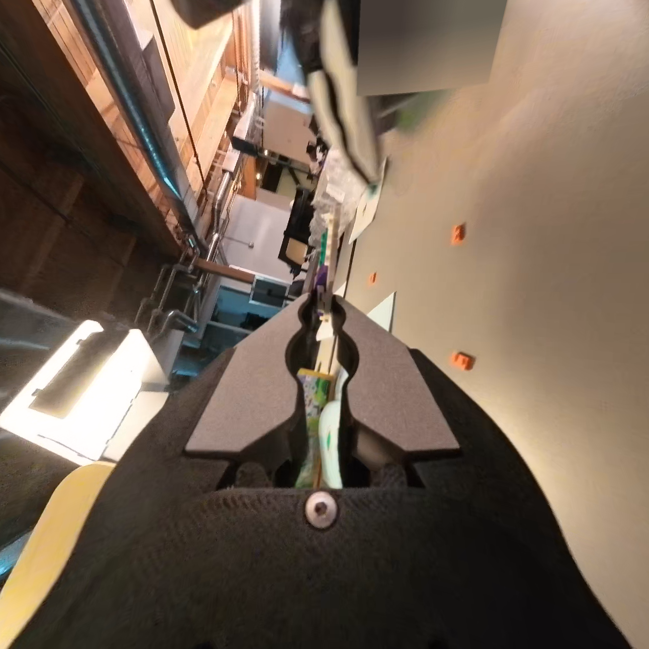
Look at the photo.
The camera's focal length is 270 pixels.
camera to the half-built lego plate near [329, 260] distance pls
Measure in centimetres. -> 12.3 cm, roughly.
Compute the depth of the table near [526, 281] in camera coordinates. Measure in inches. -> Its depth is about 6.1 in.
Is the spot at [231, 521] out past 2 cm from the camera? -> yes
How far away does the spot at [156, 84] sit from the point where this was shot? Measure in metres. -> Roughly 2.700 m.
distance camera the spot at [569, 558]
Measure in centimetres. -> Its depth is about 4.8 cm.
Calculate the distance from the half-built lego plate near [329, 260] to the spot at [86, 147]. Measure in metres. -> Around 3.822 m.
